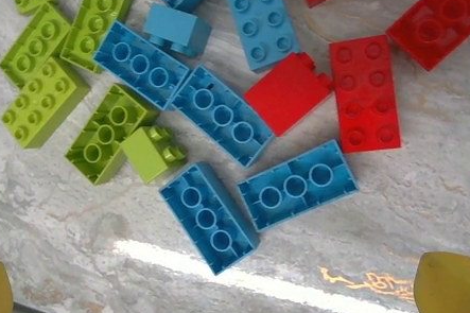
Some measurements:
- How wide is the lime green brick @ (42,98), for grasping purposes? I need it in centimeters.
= 3.6
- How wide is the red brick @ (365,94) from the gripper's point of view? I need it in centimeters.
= 3.1
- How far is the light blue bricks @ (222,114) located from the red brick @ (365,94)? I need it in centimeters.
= 8.5
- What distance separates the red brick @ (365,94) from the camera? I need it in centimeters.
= 23.1
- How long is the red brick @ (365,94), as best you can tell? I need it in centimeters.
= 6.2
